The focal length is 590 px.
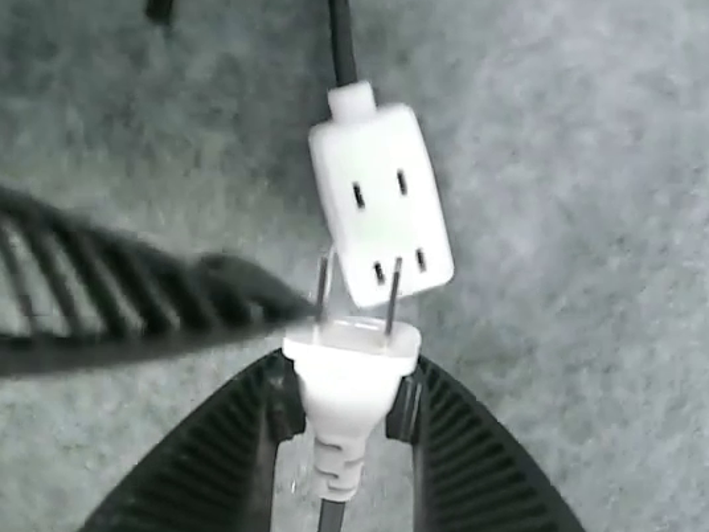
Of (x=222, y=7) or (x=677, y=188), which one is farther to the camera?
(x=677, y=188)

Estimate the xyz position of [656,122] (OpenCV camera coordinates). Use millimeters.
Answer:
(91, -43, 177)

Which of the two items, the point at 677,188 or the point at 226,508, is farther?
the point at 677,188

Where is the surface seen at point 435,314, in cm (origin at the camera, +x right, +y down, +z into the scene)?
(2.6, 1.5, 18.9)

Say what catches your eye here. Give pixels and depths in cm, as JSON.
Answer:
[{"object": "white two-prong plug", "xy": [345, 371], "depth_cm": 10.8}, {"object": "white outlet socket", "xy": [382, 215], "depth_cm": 15.8}]

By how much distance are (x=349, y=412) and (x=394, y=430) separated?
0.037 ft

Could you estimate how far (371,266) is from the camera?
162 millimetres

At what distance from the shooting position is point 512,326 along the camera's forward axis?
193mm

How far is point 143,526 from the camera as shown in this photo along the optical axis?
7.7cm

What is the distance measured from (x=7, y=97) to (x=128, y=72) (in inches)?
1.25

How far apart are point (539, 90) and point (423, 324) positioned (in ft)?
0.257

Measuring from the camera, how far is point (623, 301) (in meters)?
0.194

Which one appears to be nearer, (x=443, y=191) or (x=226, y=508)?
(x=226, y=508)

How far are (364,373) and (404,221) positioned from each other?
6.1cm

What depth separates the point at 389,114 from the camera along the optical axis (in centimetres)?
15.2

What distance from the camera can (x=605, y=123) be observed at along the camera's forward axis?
0.176m

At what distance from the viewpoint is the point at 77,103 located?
16.2 cm

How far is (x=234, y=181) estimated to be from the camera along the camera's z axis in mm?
171
